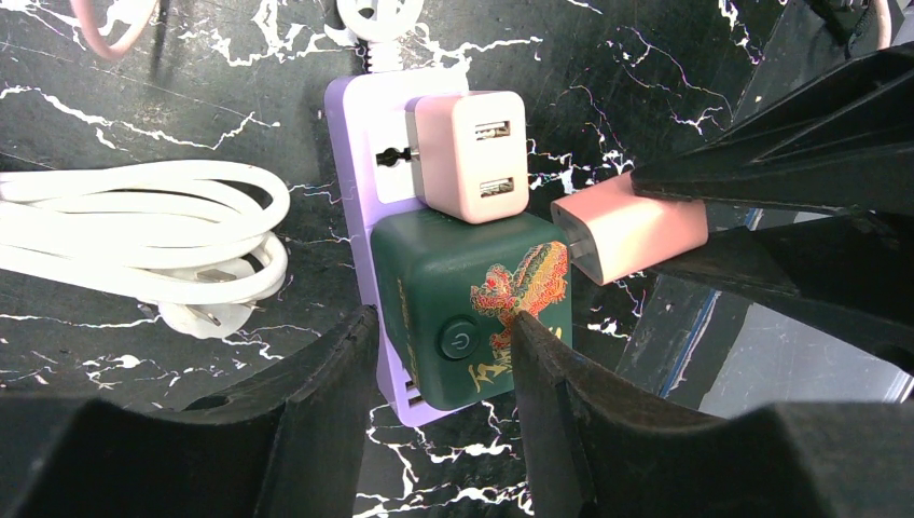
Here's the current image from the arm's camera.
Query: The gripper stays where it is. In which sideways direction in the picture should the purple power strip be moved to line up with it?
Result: right
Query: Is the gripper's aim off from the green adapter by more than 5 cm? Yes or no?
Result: No
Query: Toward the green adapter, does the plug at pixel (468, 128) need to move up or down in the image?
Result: down
